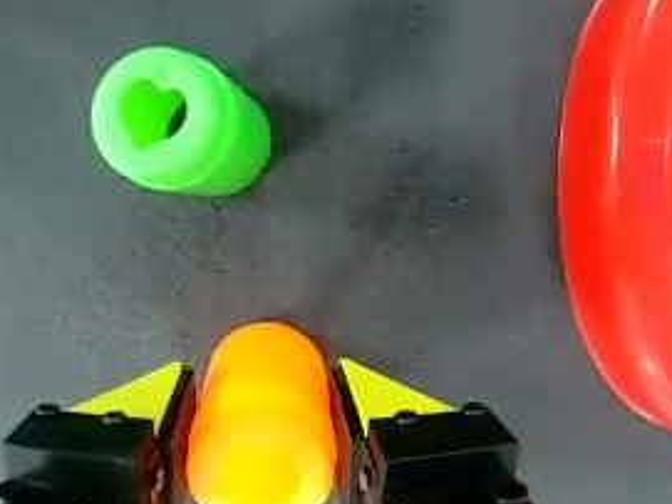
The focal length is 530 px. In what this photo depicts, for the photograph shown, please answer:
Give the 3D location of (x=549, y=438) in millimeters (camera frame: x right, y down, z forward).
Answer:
(62, 55, 137)

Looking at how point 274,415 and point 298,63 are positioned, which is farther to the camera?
point 298,63

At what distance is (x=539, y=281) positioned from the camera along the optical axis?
131 mm

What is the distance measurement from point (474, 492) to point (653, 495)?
0.120 metres

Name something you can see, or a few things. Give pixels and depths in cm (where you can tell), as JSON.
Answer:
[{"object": "green cylinder", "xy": [184, 125]}, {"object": "orange cylinder", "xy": [259, 433], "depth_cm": 8.5}]

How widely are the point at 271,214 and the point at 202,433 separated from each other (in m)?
0.059

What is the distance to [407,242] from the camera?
0.426 feet

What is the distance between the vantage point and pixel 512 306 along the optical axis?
0.132 metres

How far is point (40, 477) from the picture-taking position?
69 mm

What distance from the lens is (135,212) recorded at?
12.8 centimetres

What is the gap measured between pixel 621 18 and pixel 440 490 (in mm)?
113

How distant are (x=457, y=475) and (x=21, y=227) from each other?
0.126 meters

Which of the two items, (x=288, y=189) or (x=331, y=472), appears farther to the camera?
(x=288, y=189)

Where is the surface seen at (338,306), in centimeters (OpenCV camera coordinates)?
(0.1, 1.4, 13.2)

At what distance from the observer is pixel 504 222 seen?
129mm

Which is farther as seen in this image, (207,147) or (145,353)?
(145,353)

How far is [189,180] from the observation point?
0.272 ft

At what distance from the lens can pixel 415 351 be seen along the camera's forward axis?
133 mm
